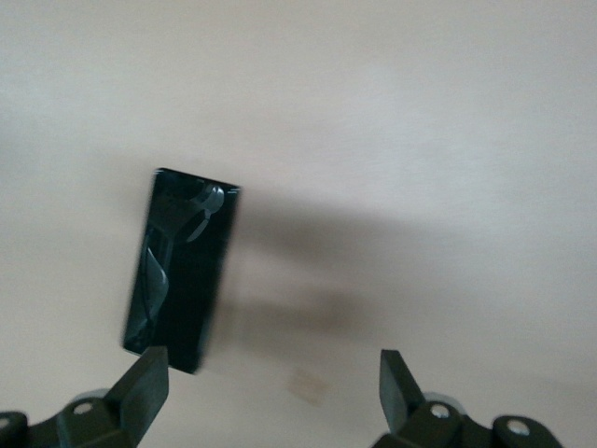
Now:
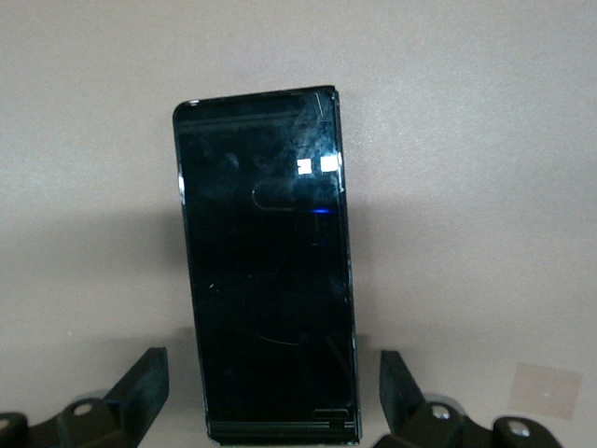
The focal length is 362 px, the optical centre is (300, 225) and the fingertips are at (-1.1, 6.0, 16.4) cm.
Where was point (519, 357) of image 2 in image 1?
[298, 365]
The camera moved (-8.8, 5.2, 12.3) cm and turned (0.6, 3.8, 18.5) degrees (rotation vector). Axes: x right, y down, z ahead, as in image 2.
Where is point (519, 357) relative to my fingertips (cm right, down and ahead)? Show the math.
In image 1: (298, 365)
Lens distortion: small
With the camera's turn undone = (298, 365) rotated by (-0.6, -3.8, -18.5) degrees = (320, 366)
Shift in x = 320 - 519 = -199 px
Pixels from centre = 320 - 300 = 20 px
Depth = (focal length × move right - pixels from centre × move ahead) / shift = (362 × (-8.8) - 20 × 12.3) / (-199) = (-3185.6 - 246) / (-199) = -3431.6 / (-199) = 17.2 cm
Right of the camera ≈ 10.5 cm
Down from the camera ≈ 6.4 cm
From the fingertips = (right, down, depth) - fingertips = (10.5, 6.4, 17.2) - (-1.1, 6.0, 16.4) = (11.6, 0.4, 0.8) cm
Between the fingers? no
